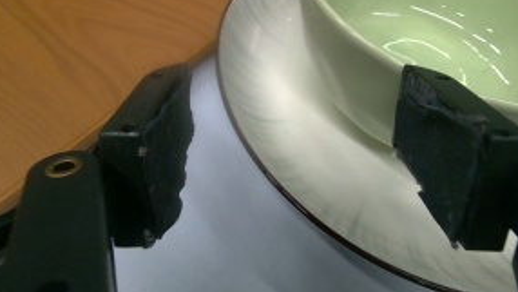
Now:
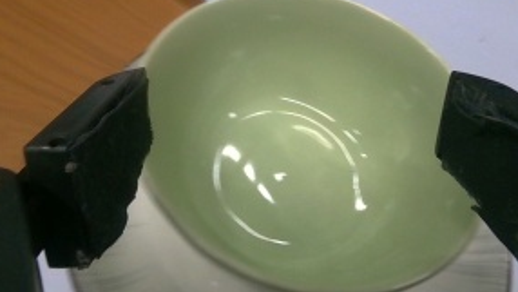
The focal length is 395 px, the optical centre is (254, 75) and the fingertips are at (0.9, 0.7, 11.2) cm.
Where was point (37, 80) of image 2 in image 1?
[150, 4]
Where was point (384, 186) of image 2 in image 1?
out of view
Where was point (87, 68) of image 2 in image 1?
out of view
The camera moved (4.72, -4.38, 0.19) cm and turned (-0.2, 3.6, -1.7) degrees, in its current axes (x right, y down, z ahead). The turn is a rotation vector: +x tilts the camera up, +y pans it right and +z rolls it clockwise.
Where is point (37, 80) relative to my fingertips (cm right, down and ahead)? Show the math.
Same point in image 1: (150, 4)
Lens distortion: small
With the camera's turn undone = (150, 4) rotated by (0.2, -3.6, 1.7) degrees = (125, -2)
Parallax in x = 125 - 37 = 88 px
Pixels from centre = 125 - 254 = -129 px
Depth = (focal length × move right - pixels from centre × move ahead) / parallax = (395 × 4.72 - (-129) × 0.19) / 88 = (1864.4 - (-24.51)) / 88 = 1888.91 / 88 = 21.5 cm
Right of the camera = (x - centre x) × depth / focal length = (37 - 254) × 21.5 / 395 = -11.8 cm
Down from the camera = (y - centre y) × depth / focal length = (80 - 75) × 21.5 / 395 = 0.3 cm
From the fingertips = (right, down, depth) - fingertips = (-11.8, 0.3, 21.5) - (0.9, 0.7, 11.2) = (-12.7, -0.4, 10.3) cm
Between the fingers? no
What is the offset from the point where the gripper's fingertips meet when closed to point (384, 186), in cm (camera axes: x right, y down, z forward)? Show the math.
Same point in image 1: out of view, so can't triangulate
Depth by eye ≈ 17.7 cm
Right of the camera = (x - centre x) × depth / focal length = (384 - 254) × 17.7 / 395 = 5.8 cm
Down from the camera = (y - centre y) × depth / focal length = (186 - 75) × 17.7 / 395 = 5.0 cm
From the fingertips = (right, down, depth) - fingertips = (5.8, 5.0, 17.7) - (0.9, 0.7, 11.2) = (4.9, 4.3, 6.5) cm
Between the fingers? no
